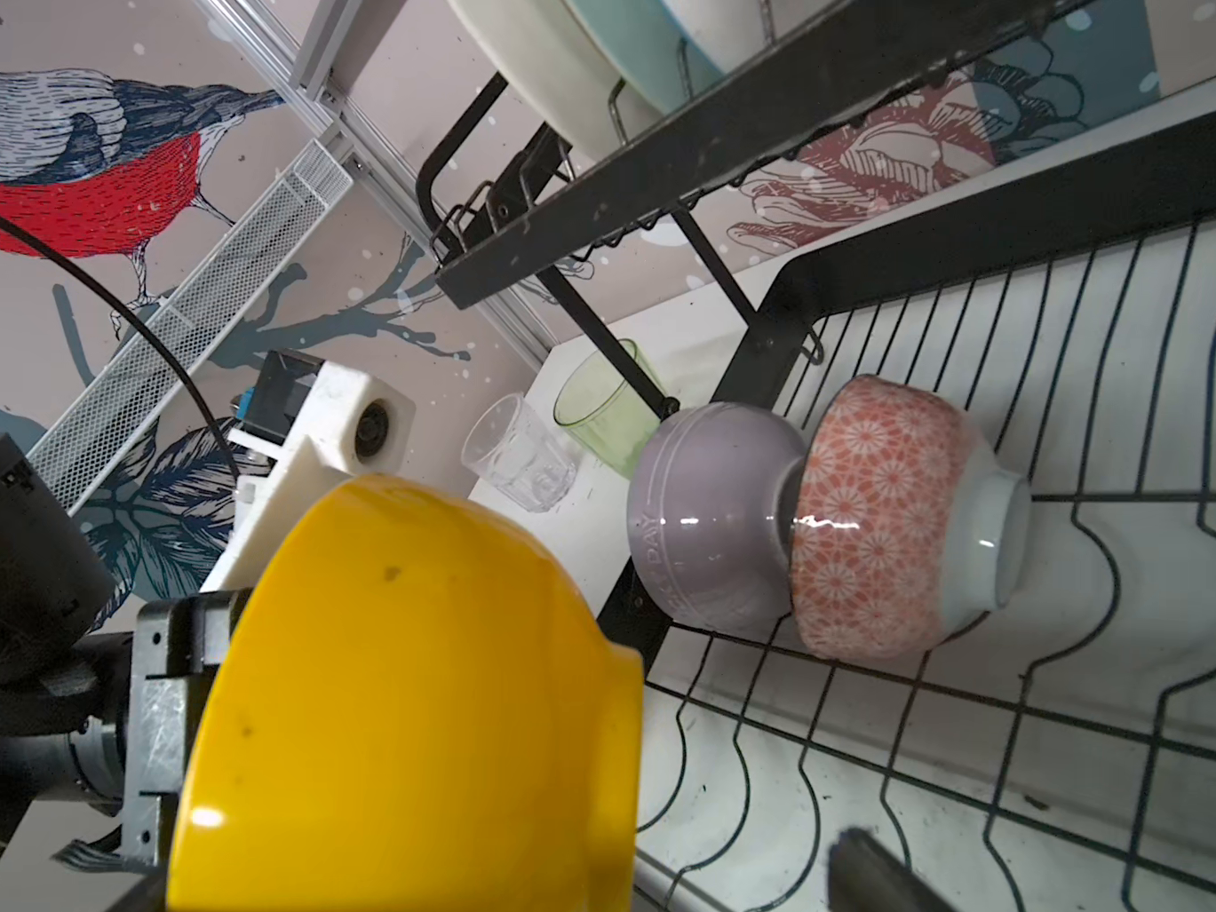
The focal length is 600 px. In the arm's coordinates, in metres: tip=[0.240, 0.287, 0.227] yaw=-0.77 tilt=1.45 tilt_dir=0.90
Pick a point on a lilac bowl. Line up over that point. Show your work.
Lilac bowl: pixel (704, 518)
Spot straight below the gripper: (524, 858)
Gap right in the picture ≈ 0.020 m
Gap up in the picture ≈ 0.171 m
Picture right, in the arm's axes = (cos(yaw), sin(yaw)) = (cos(-0.77), sin(-0.77)) = (0.718, -0.696)
Picture up, in the arm's axes = (-sin(yaw), cos(yaw)) = (0.696, 0.718)
Move = gap right × picture right + gap up × picture up = 0.020 × (0.718, -0.696) + 0.171 × (0.696, 0.718) = (0.133, 0.109) m
New position = tip + move = (0.240, 0.287) + (0.133, 0.109) = (0.373, 0.396) m
Length of the move = √(0.133² + 0.109²) = 0.172 m
Lined up before the move (within 0.02 m)? 0.172 ≥ 0.02, so no
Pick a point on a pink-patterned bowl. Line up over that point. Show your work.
Pink-patterned bowl: pixel (872, 518)
Spot straight below the gripper: (524, 858)
Gap right in the picture ≈ 0.073 m
Gap up in the picture ≈ 0.121 m
Picture right, in the arm's axes = (cos(yaw), sin(yaw)) = (cos(-0.77), sin(-0.77)) = (0.718, -0.696)
Picture up, in the arm's axes = (-sin(yaw), cos(yaw)) = (0.696, 0.718)
Move = gap right × picture right + gap up × picture up = 0.073 × (0.718, -0.696) + 0.121 × (0.696, 0.718) = (0.137, 0.036) m
New position = tip + move = (0.240, 0.287) + (0.137, 0.036) = (0.377, 0.323) m
Length of the move = √(0.137² + 0.036²) = 0.142 m
Lined up before the move (within 0.02 m)? 0.142 ≥ 0.02, so no
